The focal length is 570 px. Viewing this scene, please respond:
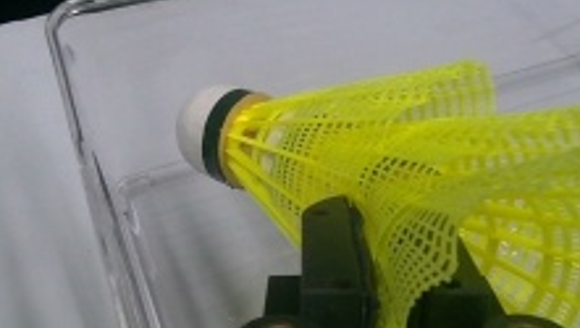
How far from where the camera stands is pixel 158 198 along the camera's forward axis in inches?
8.31

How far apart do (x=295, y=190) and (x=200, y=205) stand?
0.098m

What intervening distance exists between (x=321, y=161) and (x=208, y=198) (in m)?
0.110

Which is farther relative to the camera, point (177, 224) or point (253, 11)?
point (253, 11)

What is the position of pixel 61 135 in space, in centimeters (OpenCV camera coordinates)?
(-8.8, -1.1, 22.7)

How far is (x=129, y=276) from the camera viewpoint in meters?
0.191

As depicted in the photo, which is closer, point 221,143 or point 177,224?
point 221,143

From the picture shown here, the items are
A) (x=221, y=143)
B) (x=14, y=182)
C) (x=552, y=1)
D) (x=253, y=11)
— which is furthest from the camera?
(x=552, y=1)

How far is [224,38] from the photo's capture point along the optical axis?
268 mm

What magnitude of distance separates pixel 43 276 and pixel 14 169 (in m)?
0.048

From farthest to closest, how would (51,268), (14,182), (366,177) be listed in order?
(14,182) > (51,268) > (366,177)

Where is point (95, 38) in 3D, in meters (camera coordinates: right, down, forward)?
(-0.085, -0.055, 0.262)

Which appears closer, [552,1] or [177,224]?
[177,224]

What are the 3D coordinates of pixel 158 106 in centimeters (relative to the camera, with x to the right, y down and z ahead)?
(-5.3, -2.3, 24.0)

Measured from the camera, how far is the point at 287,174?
0.395 ft

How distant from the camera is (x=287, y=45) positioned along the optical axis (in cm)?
26.7

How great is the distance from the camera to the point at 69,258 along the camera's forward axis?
0.194m

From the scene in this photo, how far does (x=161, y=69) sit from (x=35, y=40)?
0.057 metres

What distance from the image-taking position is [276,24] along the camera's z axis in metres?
0.276

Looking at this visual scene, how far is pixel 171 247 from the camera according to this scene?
0.198m

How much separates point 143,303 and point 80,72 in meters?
0.113

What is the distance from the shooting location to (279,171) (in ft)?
0.403

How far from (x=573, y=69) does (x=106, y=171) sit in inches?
8.49
